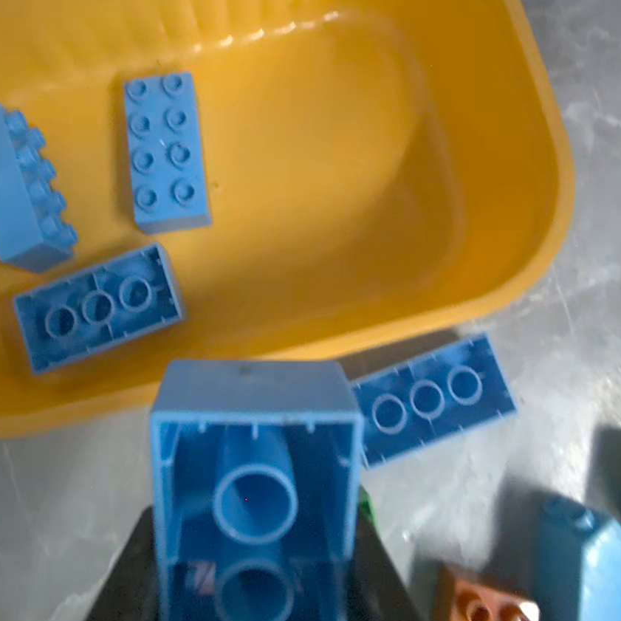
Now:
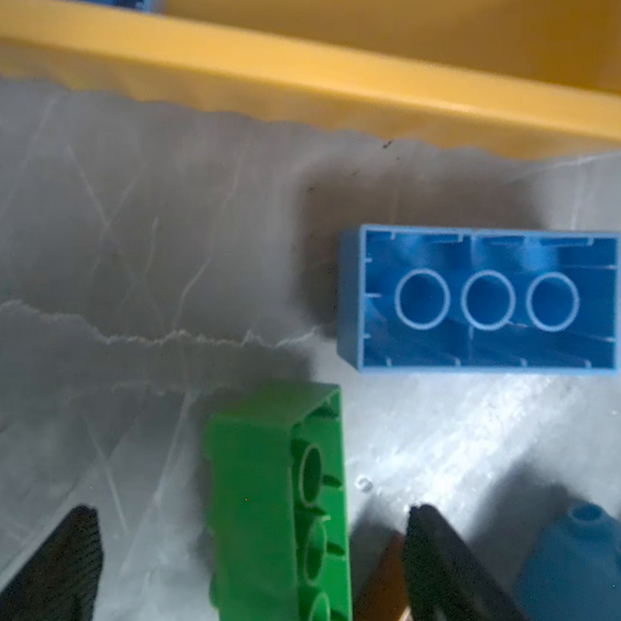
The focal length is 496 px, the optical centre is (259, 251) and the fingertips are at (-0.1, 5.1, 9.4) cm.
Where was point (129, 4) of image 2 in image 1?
[165, 302]
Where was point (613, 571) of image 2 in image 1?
[570, 534]
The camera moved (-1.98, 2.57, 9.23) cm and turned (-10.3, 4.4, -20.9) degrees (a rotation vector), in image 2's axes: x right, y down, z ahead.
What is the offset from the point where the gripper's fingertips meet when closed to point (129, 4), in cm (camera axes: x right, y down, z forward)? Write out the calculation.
Same point in image 1: (165, 302)
Lens distortion: small, but non-square pixels can throw off triangulation
Estimated depth ≈ 11.2 cm
Right of the camera ≈ -2.9 cm
Down from the camera ≈ -5.2 cm
From the fingertips = (right, down, depth) - fingertips = (-2.9, -5.2, 11.2) - (-0.1, 5.1, 9.4) = (-2.8, -10.3, 1.8) cm
Between the fingers? no
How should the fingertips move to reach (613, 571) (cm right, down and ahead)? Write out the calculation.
Same point in image 1: (570, 534)
Lens distortion: small
With the camera's turn undone = (570, 534) rotated by (10.3, -4.4, 20.9) degrees = (405, 492)
Shift in x = 405 - 613 = -208 px
Pixels from centre = 405 - 259 = 146 px
Depth = (focal length * move right - pixels from centre * move ahead) / shift = (496 * (-1.98) - 146 * 9.23) / (-208) = (-982.08 - 1347.58) / (-208) = -2329.66 / (-208) = 11.2 cm
Right of the camera ≈ 8.1 cm
Down from the camera ≈ 6.8 cm
From the fingertips = (right, down, depth) - fingertips = (8.1, 6.8, 11.2) - (-0.1, 5.1, 9.4) = (8.2, 1.7, 1.8) cm
Between the fingers? no
